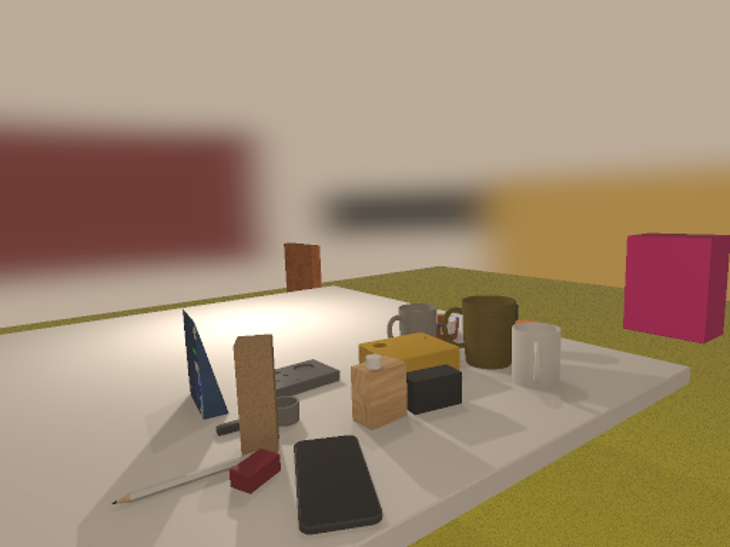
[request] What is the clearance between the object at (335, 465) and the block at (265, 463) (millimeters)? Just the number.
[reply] 15
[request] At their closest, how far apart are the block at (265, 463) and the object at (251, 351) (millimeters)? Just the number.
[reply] 22
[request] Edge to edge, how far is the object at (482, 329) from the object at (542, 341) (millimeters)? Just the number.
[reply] 27
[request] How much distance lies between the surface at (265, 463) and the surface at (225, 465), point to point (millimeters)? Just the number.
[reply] 55
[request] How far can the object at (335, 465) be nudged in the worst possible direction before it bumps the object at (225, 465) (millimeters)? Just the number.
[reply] 38
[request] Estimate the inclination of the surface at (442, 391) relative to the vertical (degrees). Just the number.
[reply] 0
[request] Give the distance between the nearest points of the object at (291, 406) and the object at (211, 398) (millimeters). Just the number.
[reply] 69
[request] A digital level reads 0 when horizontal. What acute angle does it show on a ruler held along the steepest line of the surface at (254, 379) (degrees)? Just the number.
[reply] 90
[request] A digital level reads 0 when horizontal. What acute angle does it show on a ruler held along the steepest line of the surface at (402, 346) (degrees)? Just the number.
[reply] 0
